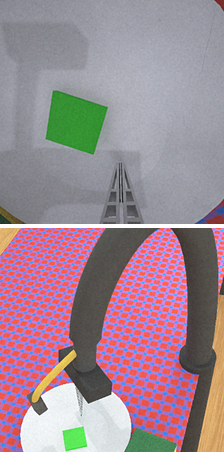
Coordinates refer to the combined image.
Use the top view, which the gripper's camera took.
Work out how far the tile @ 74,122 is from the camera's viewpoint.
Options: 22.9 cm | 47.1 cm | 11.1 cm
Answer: 11.1 cm
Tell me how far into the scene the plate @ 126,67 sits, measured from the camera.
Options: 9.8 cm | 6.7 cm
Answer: 9.8 cm
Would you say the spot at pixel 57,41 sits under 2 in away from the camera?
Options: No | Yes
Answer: No
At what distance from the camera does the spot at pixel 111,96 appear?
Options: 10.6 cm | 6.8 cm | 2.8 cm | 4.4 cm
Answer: 10.6 cm
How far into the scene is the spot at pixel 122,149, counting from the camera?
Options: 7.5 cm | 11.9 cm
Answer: 11.9 cm
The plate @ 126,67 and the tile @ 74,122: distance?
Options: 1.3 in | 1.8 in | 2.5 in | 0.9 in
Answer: 2.5 in
